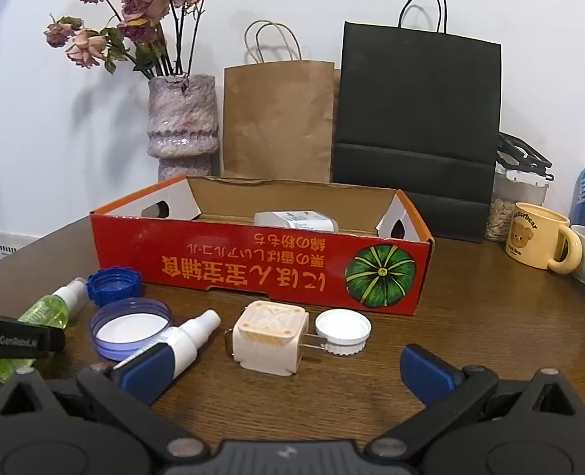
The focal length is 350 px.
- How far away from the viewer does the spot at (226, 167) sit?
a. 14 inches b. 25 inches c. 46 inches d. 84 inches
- b.
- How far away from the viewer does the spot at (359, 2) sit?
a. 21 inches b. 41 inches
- a.
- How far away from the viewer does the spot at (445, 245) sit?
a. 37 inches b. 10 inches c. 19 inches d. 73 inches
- c.
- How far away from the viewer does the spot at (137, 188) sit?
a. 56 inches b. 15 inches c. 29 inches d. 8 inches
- c.
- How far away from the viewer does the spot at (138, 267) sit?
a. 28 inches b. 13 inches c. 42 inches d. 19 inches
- b.
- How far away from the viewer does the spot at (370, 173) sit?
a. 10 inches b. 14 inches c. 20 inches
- c.
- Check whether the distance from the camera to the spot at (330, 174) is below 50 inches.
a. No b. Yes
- b.
